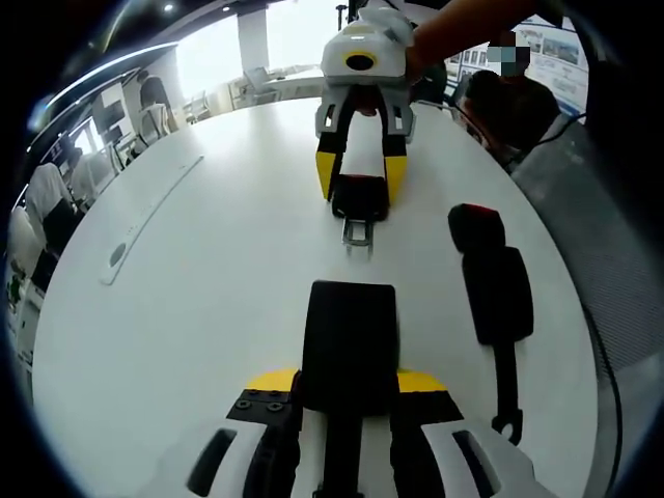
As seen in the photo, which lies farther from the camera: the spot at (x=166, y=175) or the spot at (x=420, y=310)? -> The spot at (x=166, y=175).
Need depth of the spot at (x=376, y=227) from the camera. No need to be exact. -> ~8 inches.
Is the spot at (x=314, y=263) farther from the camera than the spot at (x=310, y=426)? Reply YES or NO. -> YES.
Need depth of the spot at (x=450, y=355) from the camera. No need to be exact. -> ~5 inches.
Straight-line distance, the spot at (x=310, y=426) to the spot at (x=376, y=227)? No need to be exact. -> ~7 inches.
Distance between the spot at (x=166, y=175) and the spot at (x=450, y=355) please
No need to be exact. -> ~21 inches.
